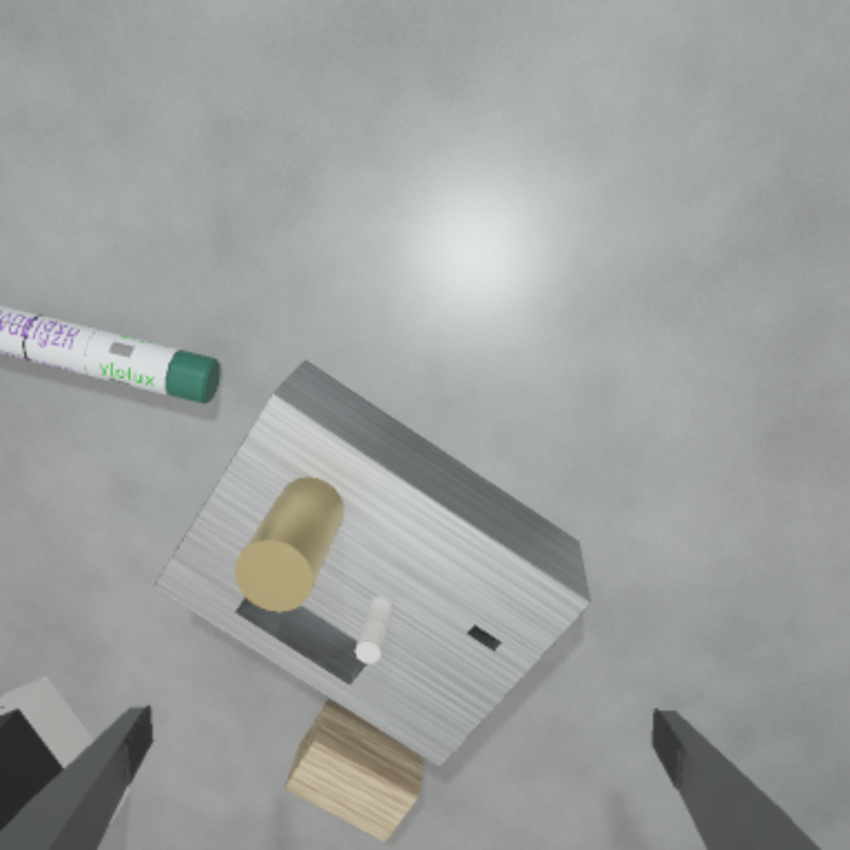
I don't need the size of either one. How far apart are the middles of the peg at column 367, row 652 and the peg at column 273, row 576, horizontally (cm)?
4.0
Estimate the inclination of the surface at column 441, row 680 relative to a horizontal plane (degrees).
0
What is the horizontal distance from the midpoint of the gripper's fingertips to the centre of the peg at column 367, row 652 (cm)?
3.1
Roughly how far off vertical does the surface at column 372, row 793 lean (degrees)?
90
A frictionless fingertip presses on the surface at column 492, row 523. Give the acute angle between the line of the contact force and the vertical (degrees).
89
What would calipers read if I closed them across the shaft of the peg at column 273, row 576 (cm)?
2.1
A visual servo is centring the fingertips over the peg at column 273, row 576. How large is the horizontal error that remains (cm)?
4.0
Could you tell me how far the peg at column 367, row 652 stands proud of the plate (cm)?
2.5
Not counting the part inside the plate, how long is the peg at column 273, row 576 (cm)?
4.2
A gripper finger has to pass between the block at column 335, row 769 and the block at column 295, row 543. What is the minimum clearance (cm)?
3.0
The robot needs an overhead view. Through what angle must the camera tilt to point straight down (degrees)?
20
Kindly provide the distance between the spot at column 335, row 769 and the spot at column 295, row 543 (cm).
13.8
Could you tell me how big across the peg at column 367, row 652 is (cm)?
0.7
